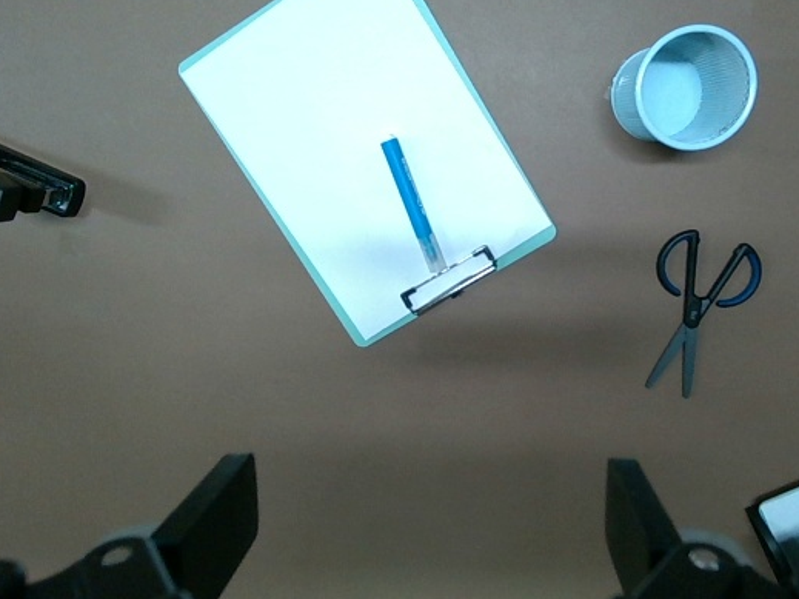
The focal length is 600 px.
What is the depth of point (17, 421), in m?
0.601
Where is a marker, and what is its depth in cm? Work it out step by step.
Location: (391, 147)
Edges: (387, 139), (439, 271)
Apparent size = √((439 - 387)² + (271 - 139)²) = 142 px
Physical size ≈ 12.9 cm
Distance = focal length × physical size / apparent size = 600 × 12.9 / 142 = 54.5 cm
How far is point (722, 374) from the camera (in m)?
0.578
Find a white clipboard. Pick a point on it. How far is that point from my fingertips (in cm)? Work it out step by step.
Where the fingertips would meet: at (437, 473), depth ≈ 16.4 cm
White clipboard: at (344, 65), depth ≈ 53.0 cm
Ahead = object depth - fingertip depth = 53.0 - 16.4 = 36.6 cm
Right of the fingertips ≈ -10.7 cm
Down from the fingertips ≈ -23.1 cm
Total distance = √(ahead² + right² + down²) = √(36.6² + (-10.7)² + (-23.1)²) = 44.6 cm
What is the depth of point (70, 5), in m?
0.526
